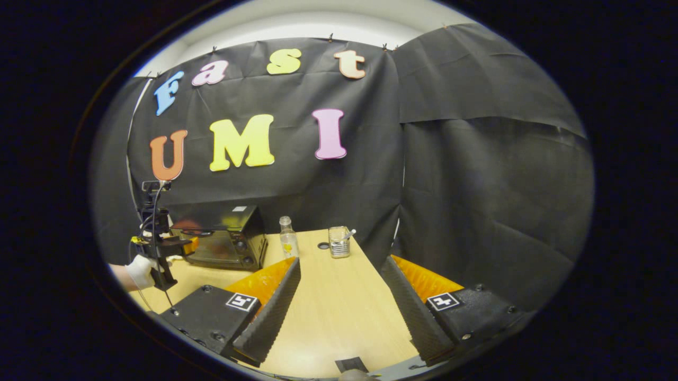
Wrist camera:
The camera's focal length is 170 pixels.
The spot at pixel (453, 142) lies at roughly 58.9cm from the camera.
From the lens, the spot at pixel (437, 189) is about 72.9cm away.
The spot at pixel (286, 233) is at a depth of 54.2cm.
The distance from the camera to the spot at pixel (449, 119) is 56.8cm.
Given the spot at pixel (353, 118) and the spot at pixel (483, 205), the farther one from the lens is the spot at pixel (353, 118).
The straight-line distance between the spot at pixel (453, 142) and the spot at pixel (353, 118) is 51.7cm.
